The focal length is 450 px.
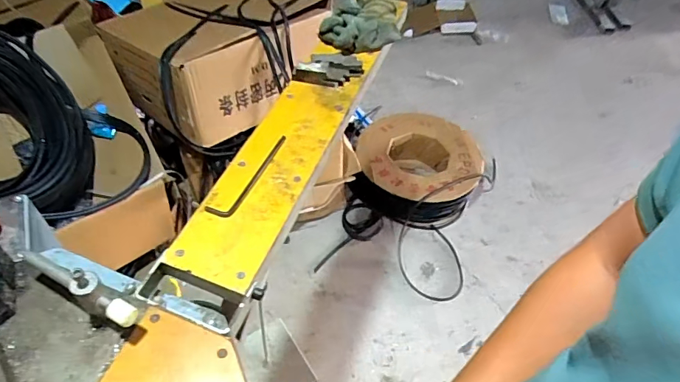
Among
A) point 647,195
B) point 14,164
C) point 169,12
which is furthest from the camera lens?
point 169,12

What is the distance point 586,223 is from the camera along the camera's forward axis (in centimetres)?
181.2

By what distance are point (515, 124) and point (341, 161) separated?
937 millimetres

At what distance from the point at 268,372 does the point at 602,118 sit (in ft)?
6.34

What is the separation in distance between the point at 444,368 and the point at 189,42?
3.906 feet

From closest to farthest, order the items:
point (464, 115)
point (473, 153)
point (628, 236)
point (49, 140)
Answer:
1. point (628, 236)
2. point (49, 140)
3. point (473, 153)
4. point (464, 115)

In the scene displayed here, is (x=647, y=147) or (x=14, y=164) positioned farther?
(x=647, y=147)

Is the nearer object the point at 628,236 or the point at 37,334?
the point at 628,236

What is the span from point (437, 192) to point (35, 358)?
4.553ft

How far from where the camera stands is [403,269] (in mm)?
1621

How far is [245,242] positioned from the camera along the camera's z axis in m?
0.57

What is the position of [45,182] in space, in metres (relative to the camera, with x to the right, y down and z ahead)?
(-0.823, -0.025, 1.188)

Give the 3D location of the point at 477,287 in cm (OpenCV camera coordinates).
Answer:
(46.9, 33.6, 159.1)

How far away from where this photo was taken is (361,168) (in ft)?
5.44

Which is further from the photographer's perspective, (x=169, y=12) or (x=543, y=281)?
(x=169, y=12)

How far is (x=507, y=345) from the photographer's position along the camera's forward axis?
429 millimetres

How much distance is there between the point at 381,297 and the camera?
1.55m

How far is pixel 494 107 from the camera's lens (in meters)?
2.21

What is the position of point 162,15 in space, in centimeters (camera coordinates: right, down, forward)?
(-62.4, -61.4, 155.7)

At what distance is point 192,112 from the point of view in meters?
1.21

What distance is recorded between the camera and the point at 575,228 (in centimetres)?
179.1

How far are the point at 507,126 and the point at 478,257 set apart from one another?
68.0 centimetres

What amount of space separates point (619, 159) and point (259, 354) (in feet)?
5.60
